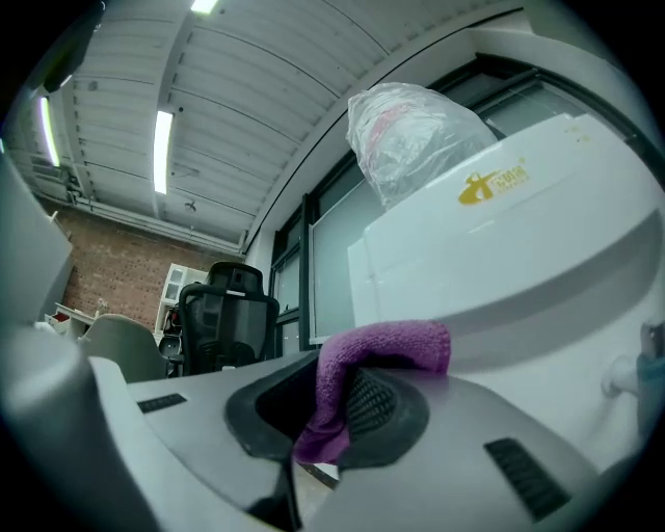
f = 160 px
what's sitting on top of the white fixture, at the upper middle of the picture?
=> a clear plastic bag
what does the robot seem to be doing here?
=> wiping a bathroom fixture
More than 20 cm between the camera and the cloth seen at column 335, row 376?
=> No.
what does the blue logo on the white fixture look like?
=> the logo is gold, not blue
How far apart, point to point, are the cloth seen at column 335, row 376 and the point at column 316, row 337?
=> 125.3 cm.
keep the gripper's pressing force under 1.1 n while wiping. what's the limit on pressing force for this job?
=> 1.1 n
